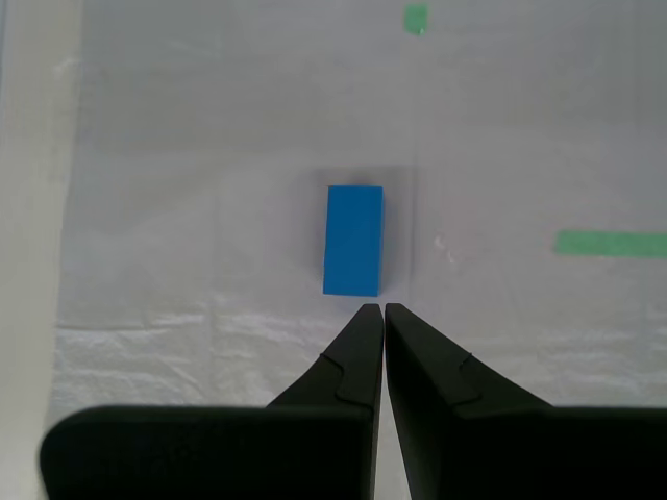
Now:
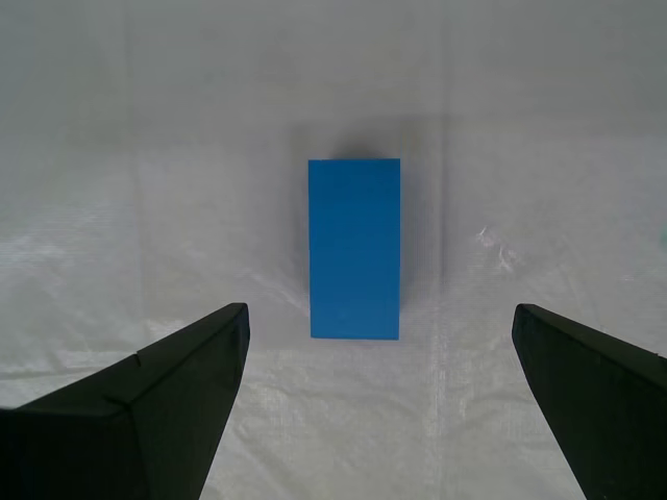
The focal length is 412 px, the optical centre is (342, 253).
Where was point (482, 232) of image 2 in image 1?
[437, 239]
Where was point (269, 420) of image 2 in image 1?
[289, 367]
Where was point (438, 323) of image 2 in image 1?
[408, 299]
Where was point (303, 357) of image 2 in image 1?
[316, 321]
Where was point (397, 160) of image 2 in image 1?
[381, 188]
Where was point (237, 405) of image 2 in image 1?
[267, 356]
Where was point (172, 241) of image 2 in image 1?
[235, 239]
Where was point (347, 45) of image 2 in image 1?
[356, 123]
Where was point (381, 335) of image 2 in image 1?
[367, 293]
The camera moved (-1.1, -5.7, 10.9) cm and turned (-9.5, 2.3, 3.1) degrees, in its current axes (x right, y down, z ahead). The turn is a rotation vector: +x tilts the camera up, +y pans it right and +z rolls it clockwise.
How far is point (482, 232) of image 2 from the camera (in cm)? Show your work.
Same point in image 1: (437, 239)
Lens distortion: small
Without the rotation = (437, 239) rotated by (9.5, -2.3, -3.1) degrees = (419, 165)
Disparity in y = 165 − 232 = -67 px
Pixels from centre = 165 − 253 = -88 px
Depth = (focal length × move down − pixels from centre × move ahead) ÷ disparity = (412 × (-5.7) − (-88) × 10.9) ÷ (-67) = (-2348.4 − (-959.2)) ÷ (-67) = -1389.2 ÷ (-67) = 20.7 cm
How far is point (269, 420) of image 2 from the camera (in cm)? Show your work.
Same point in image 1: (289, 367)
Lens distortion: small
Without the rotation = (289, 367) rotated by (9.5, -2.3, -3.1) degrees = (278, 300)
Disparity in y = 300 − 420 = -120 px
Pixels from centre = 300 − 253 = 47 px
Depth = (focal length × move down − pixels from centre × move ahead) ÷ disparity = (412 × (-5.7) − 47 × 10.9) ÷ (-120) = (-2348.4 − 512.3) ÷ (-120) = -2860.7 ÷ (-120) = 23.8 cm
